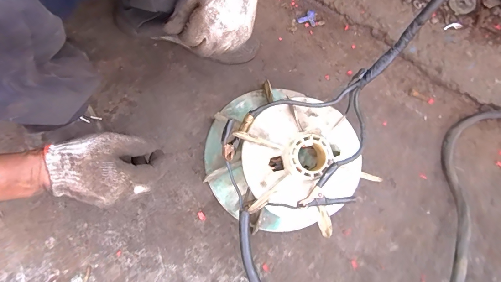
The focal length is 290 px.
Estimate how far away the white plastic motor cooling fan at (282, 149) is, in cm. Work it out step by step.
Edge pixels: (212, 123), (332, 233)
Physical size ≈ 24.5 cm
Size in pixels = √((332 − 212)² + (233 − 123)²) = 163 px
Depth = focal length × physical size / size in pixels = 290 × 24.5 / 163 = 43.6 cm
